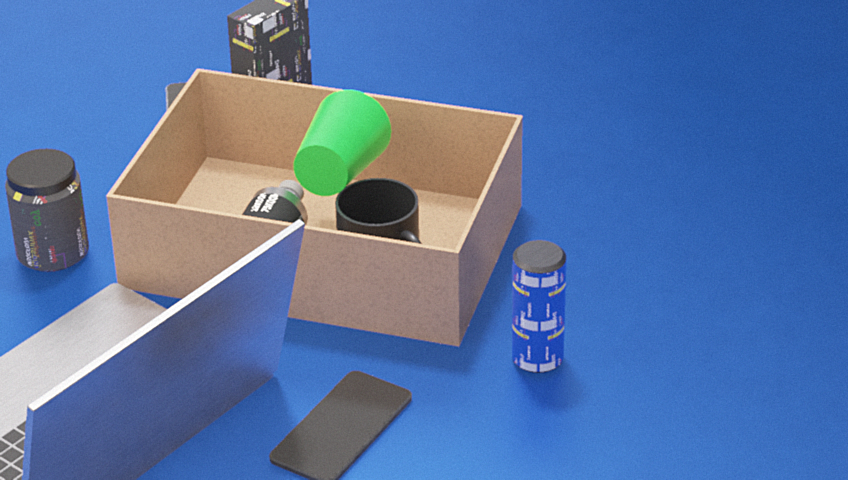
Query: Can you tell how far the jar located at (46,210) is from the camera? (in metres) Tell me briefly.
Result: About 2.28 metres from the camera.
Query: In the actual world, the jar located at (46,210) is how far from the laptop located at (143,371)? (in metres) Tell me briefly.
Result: About 0.40 metres.
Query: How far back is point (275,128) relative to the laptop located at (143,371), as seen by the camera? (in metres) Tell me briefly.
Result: Just about 0.51 metres.
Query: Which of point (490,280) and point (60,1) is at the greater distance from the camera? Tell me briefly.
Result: Probably point (60,1).
